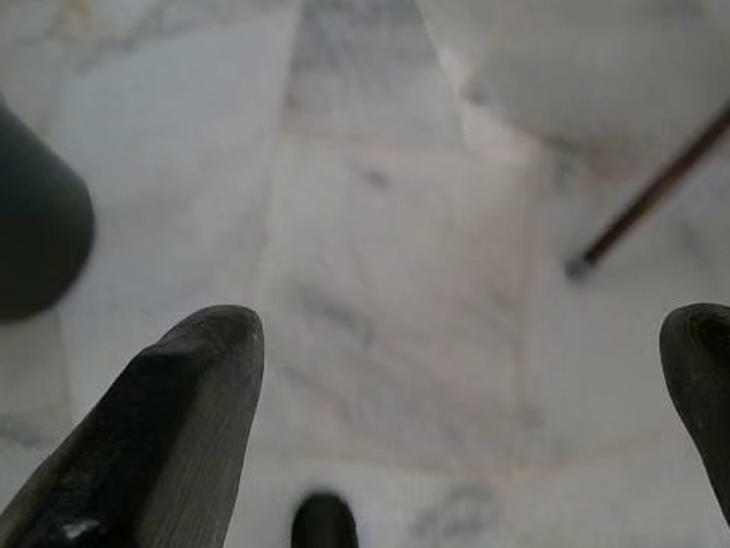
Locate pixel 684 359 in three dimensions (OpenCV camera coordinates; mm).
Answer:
(49, 13, 94)

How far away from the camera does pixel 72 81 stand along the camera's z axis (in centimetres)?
85.9

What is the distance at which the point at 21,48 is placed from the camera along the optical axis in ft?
2.868

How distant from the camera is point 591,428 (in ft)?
2.228

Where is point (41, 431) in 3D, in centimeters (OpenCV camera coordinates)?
(-40.1, 19.5, 75.2)

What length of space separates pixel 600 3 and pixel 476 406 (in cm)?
59.0

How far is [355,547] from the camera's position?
0.640 meters

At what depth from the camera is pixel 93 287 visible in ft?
2.590

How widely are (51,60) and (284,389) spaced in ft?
1.905

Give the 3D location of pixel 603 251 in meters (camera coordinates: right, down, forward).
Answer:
(0.261, -0.025, 0.673)

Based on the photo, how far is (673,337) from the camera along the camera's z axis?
97mm

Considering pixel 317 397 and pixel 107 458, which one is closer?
pixel 107 458

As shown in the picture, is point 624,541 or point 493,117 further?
point 493,117

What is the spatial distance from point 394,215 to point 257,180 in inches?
7.23

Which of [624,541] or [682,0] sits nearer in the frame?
[624,541]

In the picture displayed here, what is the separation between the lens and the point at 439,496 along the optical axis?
665 mm

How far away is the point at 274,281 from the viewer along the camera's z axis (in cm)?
74.8

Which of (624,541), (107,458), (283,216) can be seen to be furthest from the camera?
(283,216)

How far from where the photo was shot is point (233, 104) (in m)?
0.826

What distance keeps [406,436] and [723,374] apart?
62.6cm

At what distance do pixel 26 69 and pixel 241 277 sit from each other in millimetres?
452

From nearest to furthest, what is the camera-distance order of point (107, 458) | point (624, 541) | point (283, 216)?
point (107, 458) → point (624, 541) → point (283, 216)

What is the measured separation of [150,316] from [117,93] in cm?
32.4
